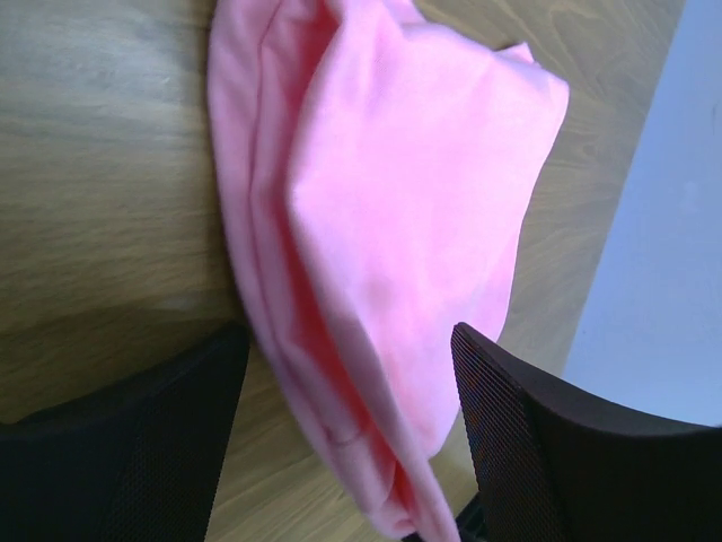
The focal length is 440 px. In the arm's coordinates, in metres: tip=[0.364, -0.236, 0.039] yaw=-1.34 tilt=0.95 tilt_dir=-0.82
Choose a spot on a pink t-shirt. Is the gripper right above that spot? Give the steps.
Pink t-shirt: at (406, 203)
Going straight down, the gripper lands at: (289, 299)
Error right in the image: about 0.047 m
Error up in the image: about 0.029 m
Image right, in the arm's axes = (cos(yaw), sin(yaw)) = (cos(-1.34), sin(-1.34)) = (0.229, -0.973)
Image up, in the arm's axes = (-sin(yaw), cos(yaw)) = (0.973, 0.229)
Move = error right * image right + error up * image up = 0.047 * (0.229, -0.973) + 0.029 * (0.973, 0.229) = (0.039, -0.039) m
New position = tip + move = (0.364, -0.236) + (0.039, -0.039) = (0.403, -0.275) m
Distance to move = sqrt(0.039^2 + (-0.039)^2) = 0.055 m
Lined up (within 0.02 m)? 0.055 >= 0.02, so no
